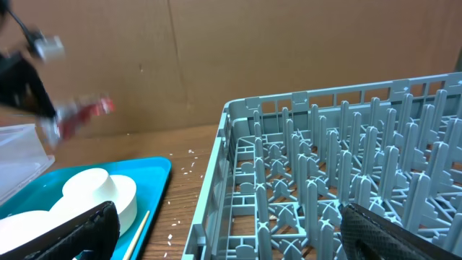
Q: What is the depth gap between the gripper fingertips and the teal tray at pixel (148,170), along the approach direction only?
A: 32.5 centimetres.
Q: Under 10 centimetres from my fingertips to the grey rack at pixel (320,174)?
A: Nope.
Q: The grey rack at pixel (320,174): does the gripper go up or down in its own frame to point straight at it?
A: Down.
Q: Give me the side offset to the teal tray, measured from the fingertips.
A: Left by 16.6 centimetres.
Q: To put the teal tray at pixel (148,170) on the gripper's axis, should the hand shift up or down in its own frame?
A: Down.
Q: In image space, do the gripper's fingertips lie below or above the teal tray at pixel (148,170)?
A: Below.
